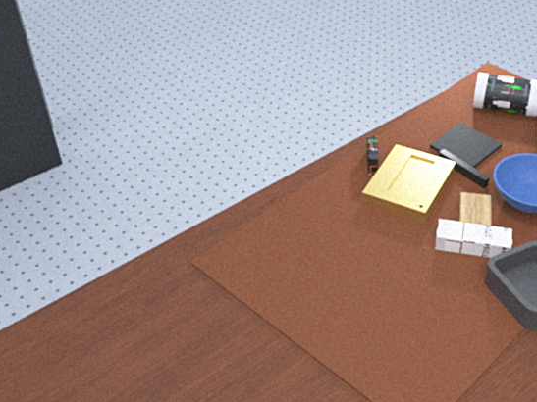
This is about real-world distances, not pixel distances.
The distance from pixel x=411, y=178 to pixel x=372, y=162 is 6.2 cm.
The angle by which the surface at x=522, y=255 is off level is 89 deg.
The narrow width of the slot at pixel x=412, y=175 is 3.8 cm.
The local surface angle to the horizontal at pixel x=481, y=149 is 0 deg.
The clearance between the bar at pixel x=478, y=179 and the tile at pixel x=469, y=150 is 0.5 cm.
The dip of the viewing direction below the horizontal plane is 41 deg.
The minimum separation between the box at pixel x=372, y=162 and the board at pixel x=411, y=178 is 0.5 cm.
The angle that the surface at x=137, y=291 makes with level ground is 0 deg.
